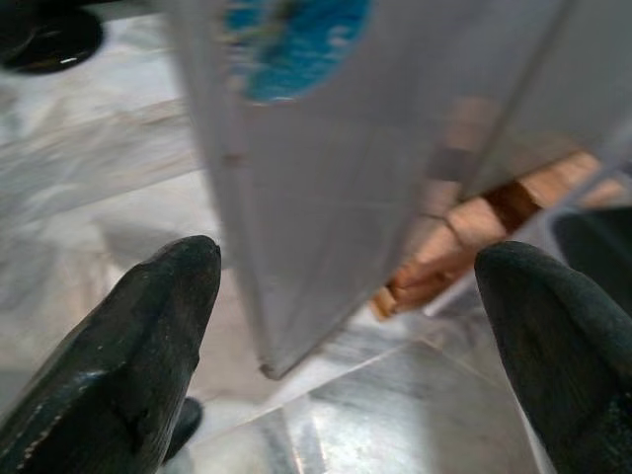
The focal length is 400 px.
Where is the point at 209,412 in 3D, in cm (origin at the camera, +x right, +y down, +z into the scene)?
(-19.6, 33.1, 73.7)

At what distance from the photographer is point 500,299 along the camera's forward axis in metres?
0.089

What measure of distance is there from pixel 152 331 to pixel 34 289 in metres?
0.998

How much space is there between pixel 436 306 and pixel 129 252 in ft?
2.237

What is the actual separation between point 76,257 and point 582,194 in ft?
3.177

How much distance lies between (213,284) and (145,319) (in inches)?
1.36

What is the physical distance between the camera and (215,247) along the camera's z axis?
0.347ft

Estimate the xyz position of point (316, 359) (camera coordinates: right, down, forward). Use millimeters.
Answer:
(0, 252, 793)

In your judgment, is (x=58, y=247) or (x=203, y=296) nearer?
(x=203, y=296)

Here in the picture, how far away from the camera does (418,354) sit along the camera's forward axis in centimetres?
80.6

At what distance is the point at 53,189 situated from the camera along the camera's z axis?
1.014 m

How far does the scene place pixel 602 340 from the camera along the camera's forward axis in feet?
0.197

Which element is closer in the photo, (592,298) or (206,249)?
(592,298)

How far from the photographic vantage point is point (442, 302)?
0.799 metres

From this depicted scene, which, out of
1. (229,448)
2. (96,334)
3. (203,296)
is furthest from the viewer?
(229,448)

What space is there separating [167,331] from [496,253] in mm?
72

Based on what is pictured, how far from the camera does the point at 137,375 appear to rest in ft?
0.198

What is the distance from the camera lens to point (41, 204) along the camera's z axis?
3.235 feet

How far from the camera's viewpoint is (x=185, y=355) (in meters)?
0.078

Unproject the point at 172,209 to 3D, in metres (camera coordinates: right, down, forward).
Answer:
(-0.349, -0.053, 0.973)

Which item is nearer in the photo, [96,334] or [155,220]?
[96,334]

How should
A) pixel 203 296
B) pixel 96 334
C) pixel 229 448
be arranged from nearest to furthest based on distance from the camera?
pixel 96 334 → pixel 203 296 → pixel 229 448

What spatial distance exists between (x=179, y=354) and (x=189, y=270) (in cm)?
1.6
